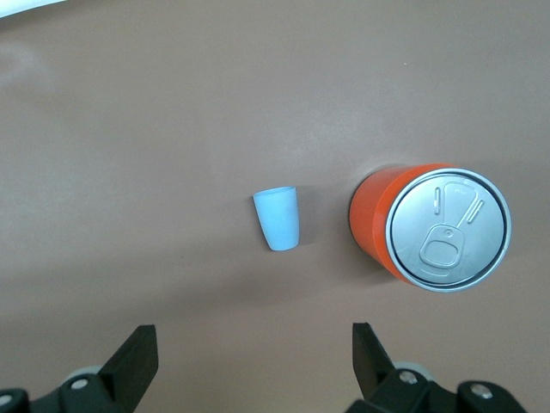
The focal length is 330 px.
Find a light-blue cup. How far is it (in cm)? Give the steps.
Location: (276, 204)
Edges: (273, 189), (283, 249)
Size in the image = √((283 - 273)² + (249 - 189)²) = 61 px
Physical size ≈ 11.2 cm
Distance = focal length · physical size / size in the image = 330 · 11.2 / 61 = 60.6 cm
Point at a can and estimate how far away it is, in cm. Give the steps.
Location: (432, 221)
Edges: (410, 283), (449, 164)
Size in the image = √((449 - 410)² + (283 - 164)²) = 125 px
Physical size ≈ 16.6 cm
Distance = focal length · physical size / size in the image = 330 · 16.6 / 125 = 43.8 cm
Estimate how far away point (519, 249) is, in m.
0.635
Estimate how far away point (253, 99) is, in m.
0.624
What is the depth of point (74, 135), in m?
0.640
